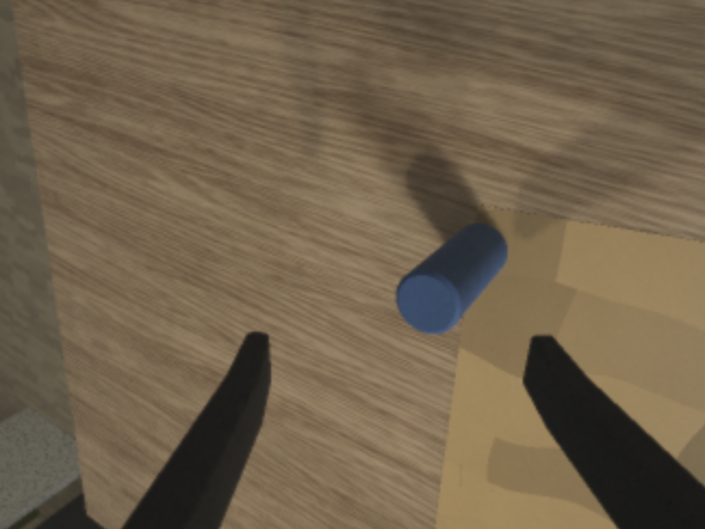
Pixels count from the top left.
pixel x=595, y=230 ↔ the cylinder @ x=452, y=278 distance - 6.0 cm
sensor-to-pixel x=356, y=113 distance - 21.5 cm
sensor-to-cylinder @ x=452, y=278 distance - 16.0 cm
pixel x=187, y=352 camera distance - 32.1 cm
